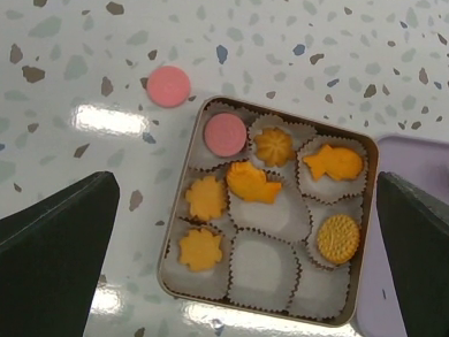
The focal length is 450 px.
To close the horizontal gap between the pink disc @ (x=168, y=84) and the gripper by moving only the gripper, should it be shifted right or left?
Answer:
Left
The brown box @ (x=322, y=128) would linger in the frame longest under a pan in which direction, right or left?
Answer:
Right
